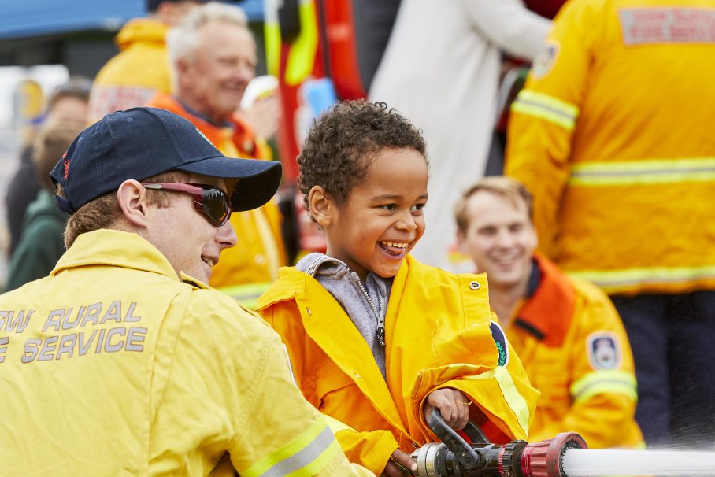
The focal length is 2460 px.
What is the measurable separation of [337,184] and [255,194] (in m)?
0.40

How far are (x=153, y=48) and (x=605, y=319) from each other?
395 centimetres

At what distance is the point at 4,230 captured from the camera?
15602 mm

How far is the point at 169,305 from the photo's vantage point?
12.4 feet

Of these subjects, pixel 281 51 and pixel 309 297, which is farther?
pixel 281 51

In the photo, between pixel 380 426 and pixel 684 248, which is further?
pixel 684 248

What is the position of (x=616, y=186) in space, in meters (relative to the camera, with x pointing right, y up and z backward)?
(0.87, 0.18, -8.24)

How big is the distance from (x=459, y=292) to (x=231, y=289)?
325cm

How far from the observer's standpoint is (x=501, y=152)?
10.8 meters

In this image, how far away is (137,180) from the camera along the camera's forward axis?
4138mm

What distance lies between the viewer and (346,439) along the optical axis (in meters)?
4.58

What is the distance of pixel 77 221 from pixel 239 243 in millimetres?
3827

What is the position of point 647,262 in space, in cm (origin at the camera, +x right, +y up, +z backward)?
(96, -8, -814)

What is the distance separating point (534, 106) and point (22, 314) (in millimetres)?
4486

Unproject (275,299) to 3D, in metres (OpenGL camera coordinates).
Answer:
(-0.16, -0.12, -4.86)

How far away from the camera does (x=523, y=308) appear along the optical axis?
7137 millimetres

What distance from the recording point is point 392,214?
4.93 metres

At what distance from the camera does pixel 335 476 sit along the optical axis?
12.7 feet

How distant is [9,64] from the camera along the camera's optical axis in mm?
24513

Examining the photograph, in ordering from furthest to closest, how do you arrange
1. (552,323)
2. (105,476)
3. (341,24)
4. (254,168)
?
(341,24), (552,323), (254,168), (105,476)

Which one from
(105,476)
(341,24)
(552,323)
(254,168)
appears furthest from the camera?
(341,24)

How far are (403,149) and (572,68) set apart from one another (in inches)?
132

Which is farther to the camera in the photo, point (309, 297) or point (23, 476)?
point (309, 297)
